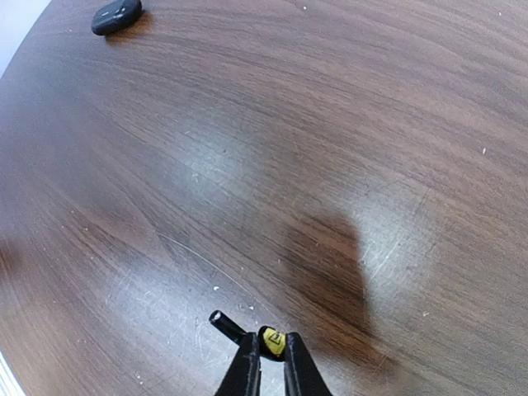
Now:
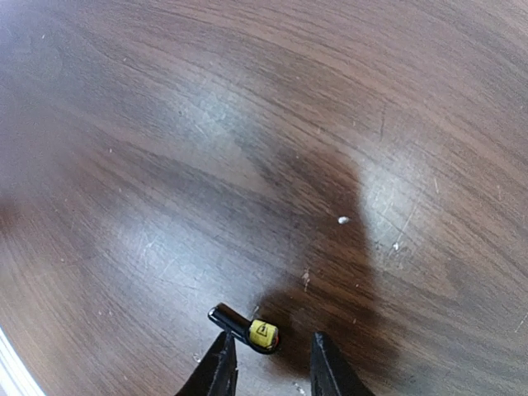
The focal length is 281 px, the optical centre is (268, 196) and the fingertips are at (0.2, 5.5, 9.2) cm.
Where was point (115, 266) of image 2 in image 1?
[93, 308]
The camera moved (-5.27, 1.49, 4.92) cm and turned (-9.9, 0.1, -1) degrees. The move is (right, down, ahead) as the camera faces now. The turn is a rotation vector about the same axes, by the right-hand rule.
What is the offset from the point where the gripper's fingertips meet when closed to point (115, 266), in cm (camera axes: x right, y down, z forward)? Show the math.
Same point in image 1: (93, 308)
Lens distortion: too large to triangulate
Depth by eye: about 12.5 cm
Right of the camera: about -7.7 cm
Down from the camera: about 3.5 cm
From the fingertips = (right, down, depth) - fingertips = (-7.7, 3.5, 12.5) - (0.2, 5.5, 9.2) = (-7.9, -2.0, 3.3) cm
Would the fingertips close on that exact spot? no
